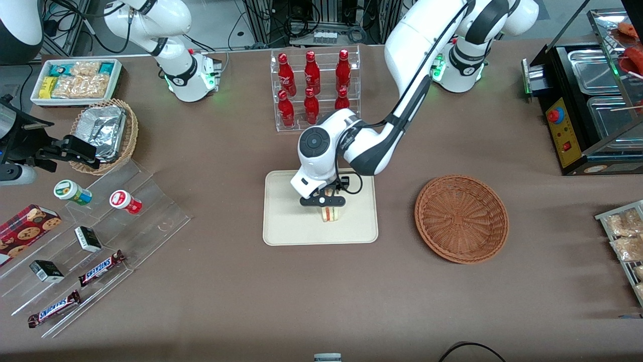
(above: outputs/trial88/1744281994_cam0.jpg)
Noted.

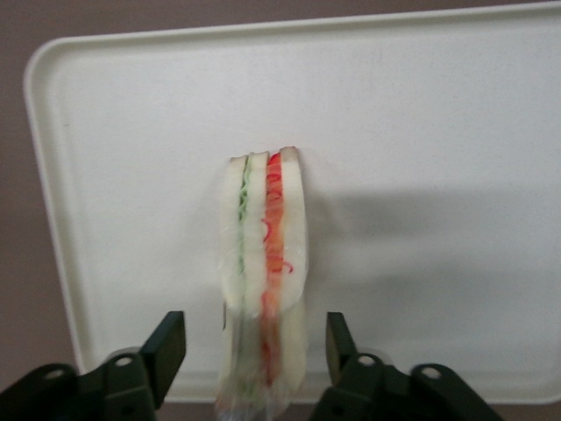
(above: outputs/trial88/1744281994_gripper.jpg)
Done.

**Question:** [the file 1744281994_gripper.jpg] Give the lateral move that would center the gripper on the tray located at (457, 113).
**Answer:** 4.9 inches right

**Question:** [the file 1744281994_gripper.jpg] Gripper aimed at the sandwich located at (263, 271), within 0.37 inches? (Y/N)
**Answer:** N

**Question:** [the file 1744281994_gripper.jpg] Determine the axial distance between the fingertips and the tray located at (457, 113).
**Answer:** About 2.9 inches

